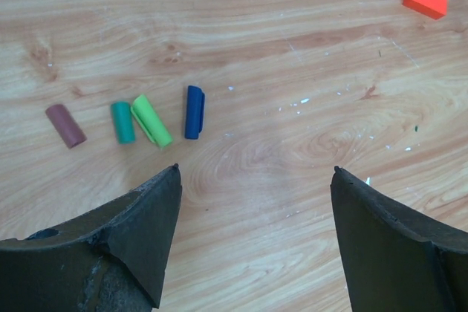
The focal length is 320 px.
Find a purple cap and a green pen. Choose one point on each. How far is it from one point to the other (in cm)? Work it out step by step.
Purple cap: at (69, 130), depth ≈ 22.1 cm
Green pen: at (143, 111), depth ≈ 23.8 cm
Gap across the image ≈ 4.8 cm
Depth gap = 23.8 − 22.1 = 1.7 cm
Straight-line distance = √(gap across the image² + depth gap²) = √(4.8² + 1.7²) = 5.1 cm
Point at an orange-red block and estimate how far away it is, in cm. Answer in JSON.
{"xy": [426, 0], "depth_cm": 34.7}
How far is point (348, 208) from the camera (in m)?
0.12
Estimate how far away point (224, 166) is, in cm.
26.4
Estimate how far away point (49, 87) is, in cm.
22.8
